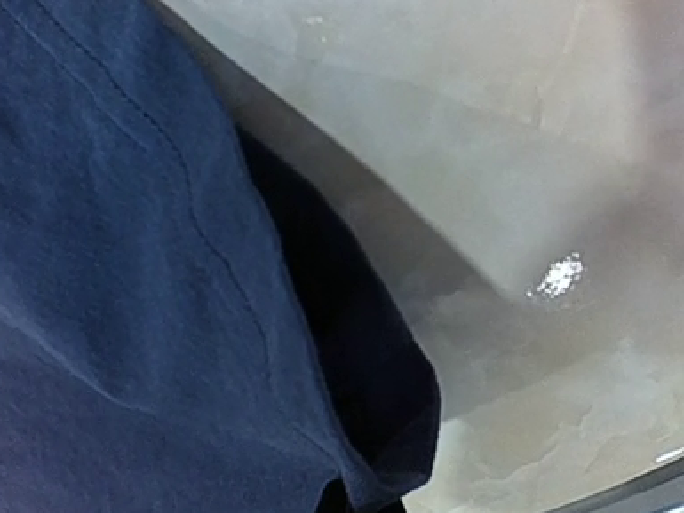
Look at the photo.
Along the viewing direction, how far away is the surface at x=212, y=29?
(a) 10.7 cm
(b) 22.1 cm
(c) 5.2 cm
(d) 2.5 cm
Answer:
(a)
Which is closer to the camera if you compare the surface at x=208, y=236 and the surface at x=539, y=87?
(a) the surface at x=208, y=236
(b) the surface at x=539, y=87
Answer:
(b)
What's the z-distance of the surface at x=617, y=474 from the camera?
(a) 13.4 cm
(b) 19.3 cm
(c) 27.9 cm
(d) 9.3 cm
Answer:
(a)
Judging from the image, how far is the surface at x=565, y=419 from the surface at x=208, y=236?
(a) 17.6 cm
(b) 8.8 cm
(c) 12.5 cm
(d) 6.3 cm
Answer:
(b)
